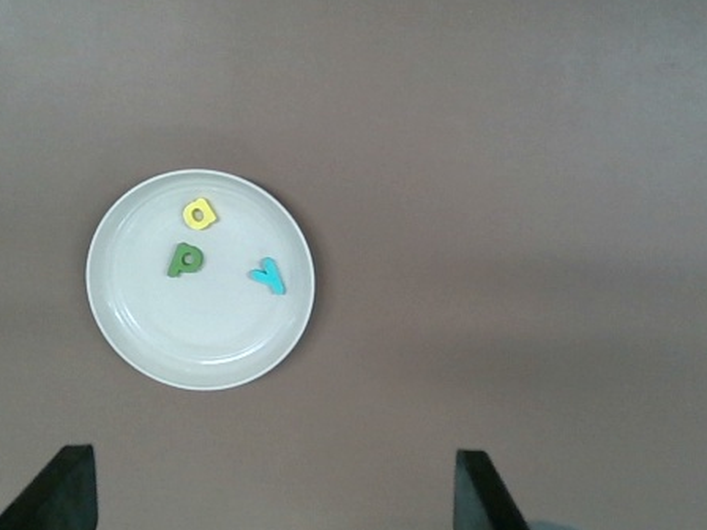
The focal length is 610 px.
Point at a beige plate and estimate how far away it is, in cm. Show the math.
Pixel: (191, 333)
Opposite edges: (86, 279), (314, 279)
Size in pixels = 314 − 86 = 228 px
True size ≈ 20.0 cm
Distance = focal length × true size / size in pixels = 610 × 20.0 / 228 = 53.5 cm
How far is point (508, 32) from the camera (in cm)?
51.5
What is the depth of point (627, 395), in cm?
57.2
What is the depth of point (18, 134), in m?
0.533
